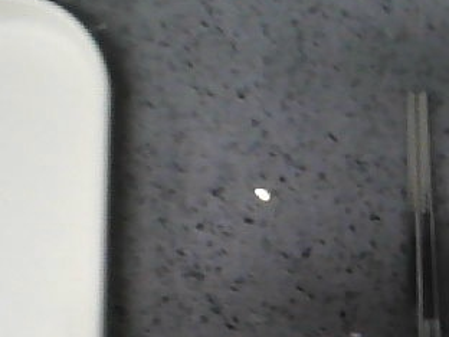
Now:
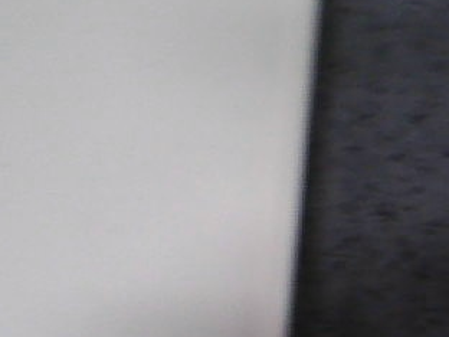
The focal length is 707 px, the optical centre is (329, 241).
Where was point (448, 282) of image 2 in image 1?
[251, 332]
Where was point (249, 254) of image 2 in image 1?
[75, 318]
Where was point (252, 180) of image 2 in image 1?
[75, 254]
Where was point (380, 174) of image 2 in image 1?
[189, 241]
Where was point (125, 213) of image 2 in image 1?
out of view
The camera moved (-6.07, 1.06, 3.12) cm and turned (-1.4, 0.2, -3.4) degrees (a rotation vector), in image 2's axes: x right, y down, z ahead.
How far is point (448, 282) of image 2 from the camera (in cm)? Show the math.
Same point in image 1: (251, 332)
Lens distortion: small
Without the rotation = (251, 332) rotated by (1.4, -0.2, 3.4) degrees = (244, 310)
Shift in x = 244 - 448 = -204 px
Pixels from centre = 244 - 329 = -85 px
Depth = (focal length * move right - pixels from centre * move ahead) / shift = (707 * (-6.07) - (-85) * 3.12) / (-204) = (-4291.49 - (-265.2)) / (-204) = -4026.29 / (-204) = 19.7 cm
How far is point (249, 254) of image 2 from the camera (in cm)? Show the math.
Same point in image 1: (75, 318)
Lens distortion: small
Without the rotation = (75, 318) rotated by (1.4, -0.2, 3.4) degrees = (69, 285)
Shift in x = 69 - 249 = -180 px
Pixels from centre = 69 - 329 = -260 px
Depth = (focal length * move right - pixels from centre * move ahead) / shift = (707 * (-6.07) - (-260) * 3.12) / (-180) = (-4291.49 - (-811.2)) / (-180) = -3480.29 / (-180) = 19.3 cm
